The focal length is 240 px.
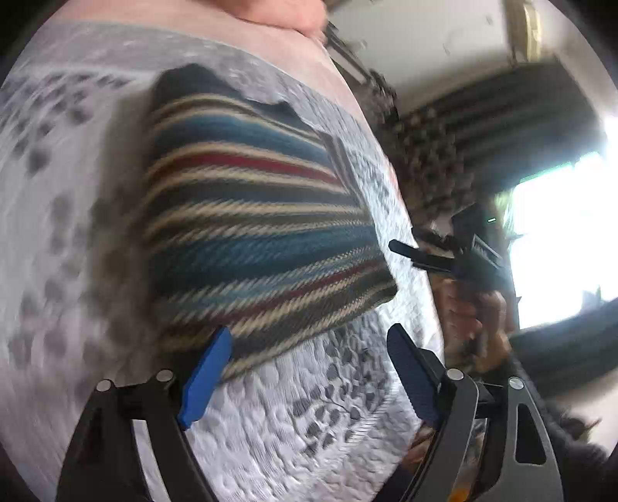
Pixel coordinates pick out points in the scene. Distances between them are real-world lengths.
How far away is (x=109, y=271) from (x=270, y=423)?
5.97 inches

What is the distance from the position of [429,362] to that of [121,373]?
0.505 ft

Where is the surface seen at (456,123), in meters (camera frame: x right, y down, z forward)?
(1.442, -1.360, 1.686)

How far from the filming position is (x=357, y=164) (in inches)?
17.01

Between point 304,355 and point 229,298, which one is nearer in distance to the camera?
point 229,298

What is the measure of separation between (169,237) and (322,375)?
17.4cm

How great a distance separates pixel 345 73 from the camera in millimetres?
1219

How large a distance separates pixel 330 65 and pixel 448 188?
1772 mm

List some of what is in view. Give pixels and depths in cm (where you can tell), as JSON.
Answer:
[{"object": "bright window", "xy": [568, 239]}, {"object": "pale grey quilted bedspread", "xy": [321, 436], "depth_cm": 17.8}]

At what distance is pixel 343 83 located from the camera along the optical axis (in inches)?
24.19

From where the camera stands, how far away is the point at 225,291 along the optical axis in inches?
4.90

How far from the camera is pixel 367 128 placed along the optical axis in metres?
0.60

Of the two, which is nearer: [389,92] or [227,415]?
[227,415]

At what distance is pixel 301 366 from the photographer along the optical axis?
189 mm

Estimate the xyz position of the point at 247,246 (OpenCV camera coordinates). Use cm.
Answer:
(-3.8, -1.0, 14.1)

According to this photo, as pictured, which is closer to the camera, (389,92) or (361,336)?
(361,336)

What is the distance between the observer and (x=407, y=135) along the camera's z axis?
80.09 inches

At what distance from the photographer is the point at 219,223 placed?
0.13m
